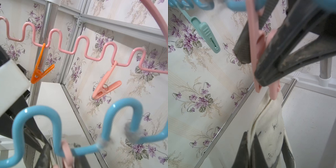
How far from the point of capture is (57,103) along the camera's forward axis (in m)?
0.574

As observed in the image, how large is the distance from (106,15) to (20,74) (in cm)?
53.6

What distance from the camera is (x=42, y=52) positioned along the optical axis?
0.211m

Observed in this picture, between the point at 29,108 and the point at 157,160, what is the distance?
393 mm

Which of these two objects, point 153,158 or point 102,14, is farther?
point 102,14

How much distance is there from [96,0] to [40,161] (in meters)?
0.660

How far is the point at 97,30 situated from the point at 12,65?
550mm

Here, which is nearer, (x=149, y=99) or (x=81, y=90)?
(x=149, y=99)

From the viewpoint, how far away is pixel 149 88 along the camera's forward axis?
374 millimetres

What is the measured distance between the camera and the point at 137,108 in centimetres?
8.7

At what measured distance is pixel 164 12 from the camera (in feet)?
1.190

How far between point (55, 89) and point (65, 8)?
0.397 m

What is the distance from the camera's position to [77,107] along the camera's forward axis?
0.624 meters

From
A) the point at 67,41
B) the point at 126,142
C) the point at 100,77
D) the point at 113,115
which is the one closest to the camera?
the point at 113,115

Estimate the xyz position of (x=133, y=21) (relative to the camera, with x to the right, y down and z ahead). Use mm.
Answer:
(157, -192, 428)

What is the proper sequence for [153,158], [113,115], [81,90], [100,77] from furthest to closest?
[81,90], [100,77], [153,158], [113,115]

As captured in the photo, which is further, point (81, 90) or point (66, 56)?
point (66, 56)

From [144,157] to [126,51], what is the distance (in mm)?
306

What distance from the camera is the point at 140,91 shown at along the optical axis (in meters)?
0.392

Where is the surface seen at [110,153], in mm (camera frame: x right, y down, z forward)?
(88, 226, 435)

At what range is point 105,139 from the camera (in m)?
0.087

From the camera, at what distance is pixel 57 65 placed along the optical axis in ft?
2.448

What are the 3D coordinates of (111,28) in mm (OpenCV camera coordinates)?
(90, -180, 437)
